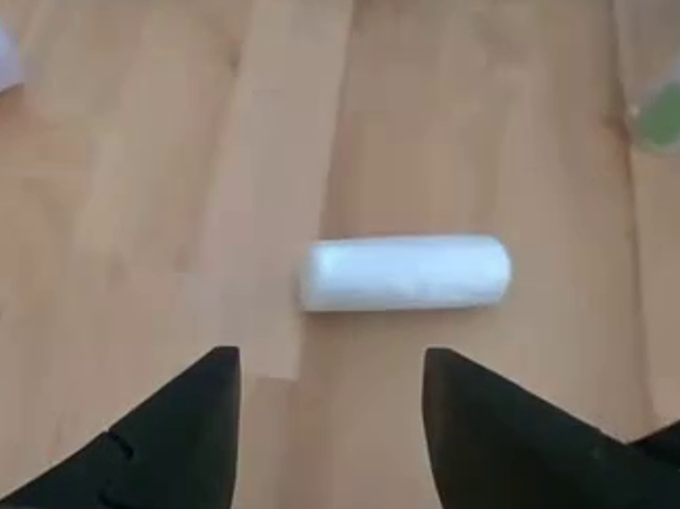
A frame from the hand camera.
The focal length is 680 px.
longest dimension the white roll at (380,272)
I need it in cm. 7.9
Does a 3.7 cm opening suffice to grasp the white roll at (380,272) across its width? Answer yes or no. yes
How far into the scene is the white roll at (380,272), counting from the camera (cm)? 24.3
